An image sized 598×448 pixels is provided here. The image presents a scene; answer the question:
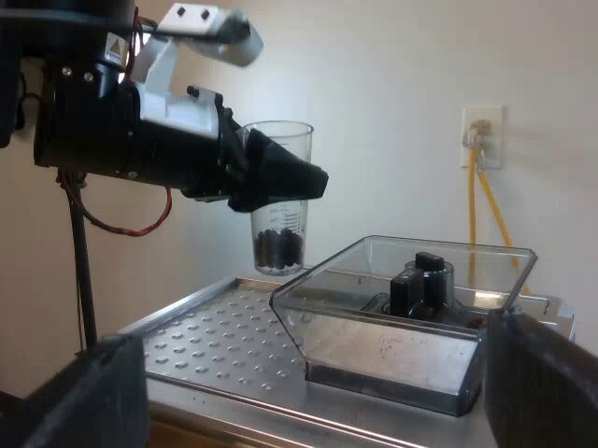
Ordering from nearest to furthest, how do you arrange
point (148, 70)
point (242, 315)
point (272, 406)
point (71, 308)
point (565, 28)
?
point (272, 406) → point (148, 70) → point (242, 315) → point (565, 28) → point (71, 308)

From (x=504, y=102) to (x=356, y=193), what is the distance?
357 mm

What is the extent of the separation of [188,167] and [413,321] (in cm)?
17.3

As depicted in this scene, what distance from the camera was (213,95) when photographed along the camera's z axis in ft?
1.280

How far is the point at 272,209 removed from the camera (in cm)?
42.4

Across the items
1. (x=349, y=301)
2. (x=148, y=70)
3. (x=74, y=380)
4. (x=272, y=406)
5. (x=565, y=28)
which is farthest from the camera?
(x=565, y=28)

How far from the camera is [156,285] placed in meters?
1.621

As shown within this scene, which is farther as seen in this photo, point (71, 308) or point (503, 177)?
point (71, 308)

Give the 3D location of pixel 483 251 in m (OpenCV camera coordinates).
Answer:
(0.135, 0.013, 0.439)

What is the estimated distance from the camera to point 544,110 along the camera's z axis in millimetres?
1067

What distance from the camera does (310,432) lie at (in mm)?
295

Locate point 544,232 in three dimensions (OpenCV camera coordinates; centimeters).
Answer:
(45.3, -0.3, 110.1)

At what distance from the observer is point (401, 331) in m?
0.314

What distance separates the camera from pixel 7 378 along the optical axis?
2171mm

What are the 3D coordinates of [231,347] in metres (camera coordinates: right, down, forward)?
(-0.054, 0.081, 0.407)

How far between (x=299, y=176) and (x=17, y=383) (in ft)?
7.000

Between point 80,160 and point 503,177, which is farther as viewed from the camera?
point 503,177

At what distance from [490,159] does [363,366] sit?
88.9 centimetres

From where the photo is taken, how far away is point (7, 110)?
30.6 centimetres

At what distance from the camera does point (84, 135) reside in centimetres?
33.2

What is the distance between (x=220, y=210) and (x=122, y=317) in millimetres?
514

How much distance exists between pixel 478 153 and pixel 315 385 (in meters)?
0.879
